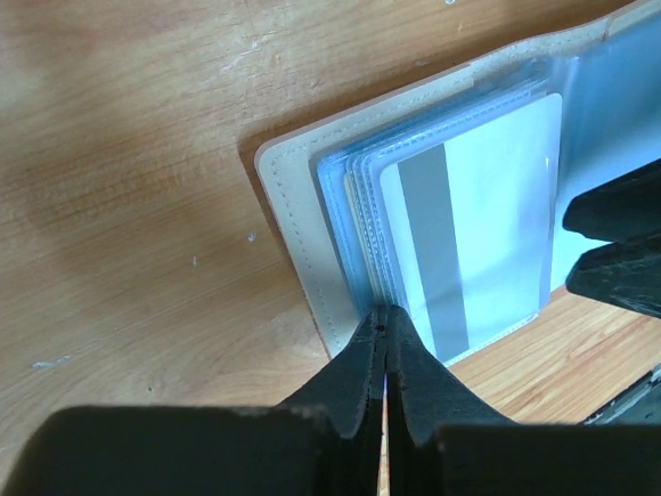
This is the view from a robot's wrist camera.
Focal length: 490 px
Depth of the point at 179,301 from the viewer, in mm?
125 mm

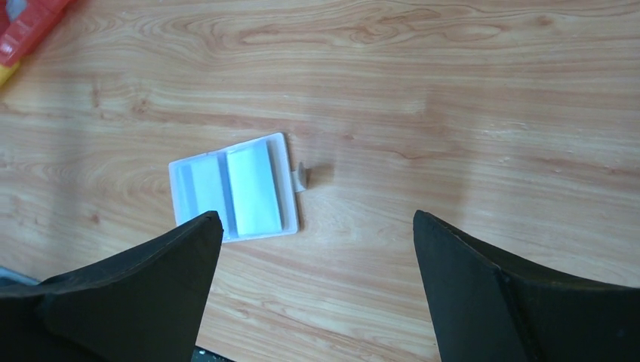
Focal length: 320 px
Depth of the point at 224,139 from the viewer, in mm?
367 mm

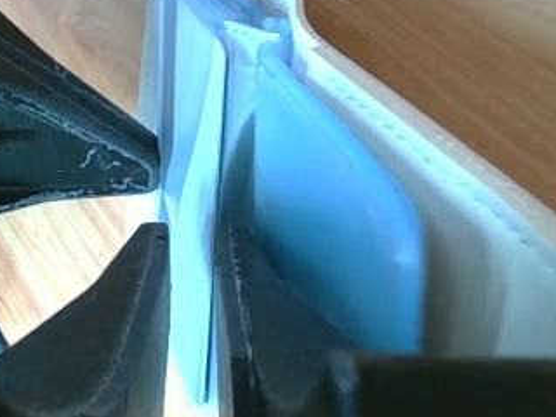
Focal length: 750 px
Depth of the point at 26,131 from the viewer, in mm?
171 mm

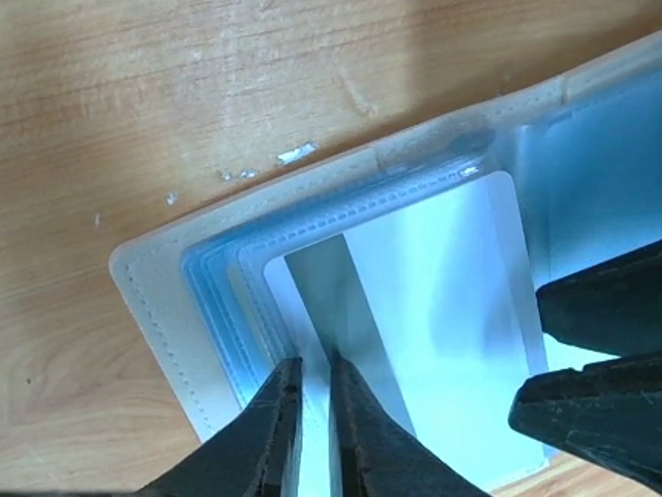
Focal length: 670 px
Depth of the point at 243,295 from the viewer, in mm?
140 mm

